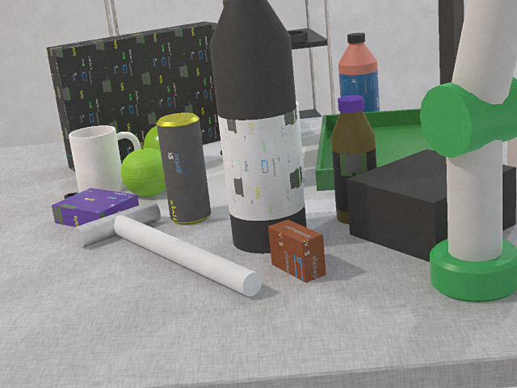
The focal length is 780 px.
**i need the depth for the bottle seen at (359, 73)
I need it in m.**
1.311 metres

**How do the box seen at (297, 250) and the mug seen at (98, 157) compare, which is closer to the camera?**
The box

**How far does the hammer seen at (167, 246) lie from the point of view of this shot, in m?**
0.875 metres

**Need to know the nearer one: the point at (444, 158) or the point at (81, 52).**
The point at (444, 158)

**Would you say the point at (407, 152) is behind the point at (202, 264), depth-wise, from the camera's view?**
Yes

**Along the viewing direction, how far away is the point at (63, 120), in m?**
1.244 metres

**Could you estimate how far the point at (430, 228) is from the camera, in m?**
0.802 metres

